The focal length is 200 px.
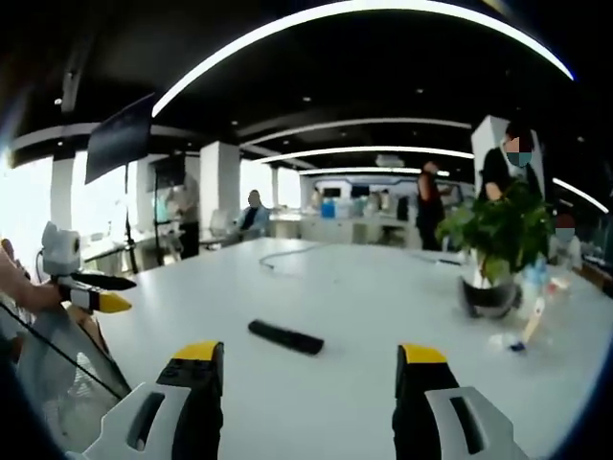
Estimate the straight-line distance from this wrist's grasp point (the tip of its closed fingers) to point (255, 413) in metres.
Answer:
0.177

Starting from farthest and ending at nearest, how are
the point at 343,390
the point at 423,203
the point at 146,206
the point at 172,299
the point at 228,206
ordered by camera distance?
the point at 228,206, the point at 146,206, the point at 423,203, the point at 172,299, the point at 343,390

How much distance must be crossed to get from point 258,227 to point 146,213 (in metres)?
1.833

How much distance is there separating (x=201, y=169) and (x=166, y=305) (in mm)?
3878

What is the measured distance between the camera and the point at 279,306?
0.471 meters

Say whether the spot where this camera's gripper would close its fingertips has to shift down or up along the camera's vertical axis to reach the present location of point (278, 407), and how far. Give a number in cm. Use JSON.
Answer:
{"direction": "down", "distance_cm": 14.7}

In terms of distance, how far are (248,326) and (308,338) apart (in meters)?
0.125

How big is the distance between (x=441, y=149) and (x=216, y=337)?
185.40 inches

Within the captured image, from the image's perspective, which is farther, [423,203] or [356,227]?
[356,227]

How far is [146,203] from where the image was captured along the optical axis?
2.419 metres

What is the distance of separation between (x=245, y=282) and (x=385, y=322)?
1.420ft

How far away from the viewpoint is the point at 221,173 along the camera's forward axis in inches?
133.56

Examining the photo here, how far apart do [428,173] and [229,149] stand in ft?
11.485

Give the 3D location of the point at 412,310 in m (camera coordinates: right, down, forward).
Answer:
(0.248, 0.151, 0.421)

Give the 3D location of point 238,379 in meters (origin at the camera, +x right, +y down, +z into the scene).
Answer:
(-0.102, 0.193, 0.238)

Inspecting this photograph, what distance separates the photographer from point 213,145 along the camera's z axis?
3.273 m

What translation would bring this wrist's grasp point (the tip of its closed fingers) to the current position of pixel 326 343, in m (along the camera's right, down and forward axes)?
(0.021, 0.116, 0.206)

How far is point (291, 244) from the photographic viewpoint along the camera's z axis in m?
1.187

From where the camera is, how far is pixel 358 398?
20.8 cm

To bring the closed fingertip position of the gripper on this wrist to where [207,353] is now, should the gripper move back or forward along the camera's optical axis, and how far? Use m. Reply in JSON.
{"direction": "back", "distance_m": 0.042}

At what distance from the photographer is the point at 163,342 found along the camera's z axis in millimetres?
287

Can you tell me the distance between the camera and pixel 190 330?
0.344m

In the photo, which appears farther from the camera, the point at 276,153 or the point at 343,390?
the point at 276,153

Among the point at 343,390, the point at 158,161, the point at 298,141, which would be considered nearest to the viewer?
the point at 343,390

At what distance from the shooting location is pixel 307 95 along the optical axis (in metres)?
2.218

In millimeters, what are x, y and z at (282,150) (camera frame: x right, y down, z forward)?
(-635, -2377, 4561)

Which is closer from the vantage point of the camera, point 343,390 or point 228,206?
point 343,390
